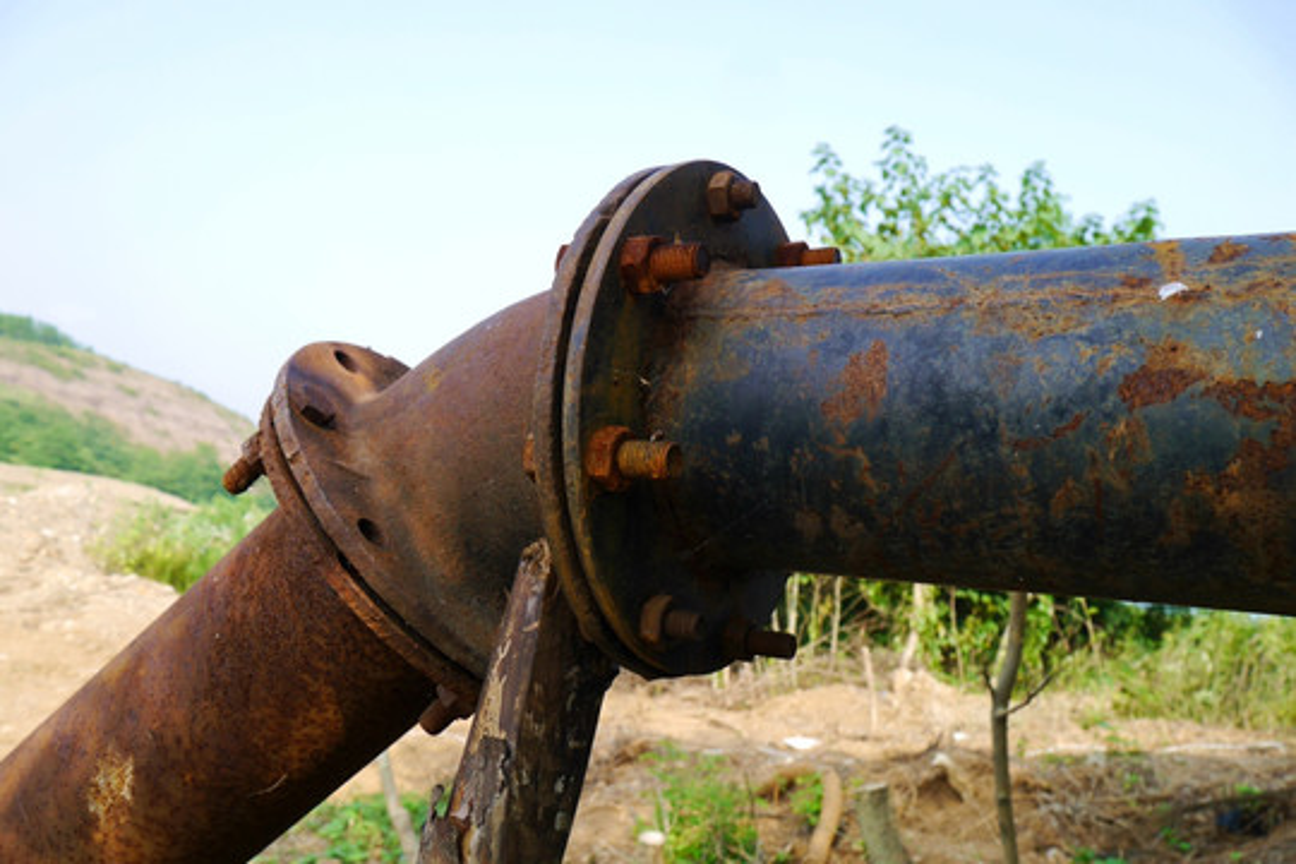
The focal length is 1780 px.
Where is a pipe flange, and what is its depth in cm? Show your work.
Position in the image: (615, 397)
Endpoints: (630, 666), (654, 171)
Size in the image = sqrt((654 - 630)**2 + (666 - 171)**2) = 496 px
Real size ~ 32.1 cm
Distance from the camera = focal length * real size / size in the image = 1780 * 32.1 / 496 = 115.2 cm
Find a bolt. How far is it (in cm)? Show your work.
Position in the image: (630, 459)
Endpoints: (586, 457), (682, 462)
Size in the image = sqrt((682 - 586)**2 + (462 - 457)**2) = 96 px
Real size ~ 6.0 cm
Distance from the camera = focal length * real size / size in the image = 1780 * 6.0 / 96 = 111.2 cm
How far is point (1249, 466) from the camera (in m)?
0.98
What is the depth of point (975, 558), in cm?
108.7
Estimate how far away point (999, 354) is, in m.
1.05
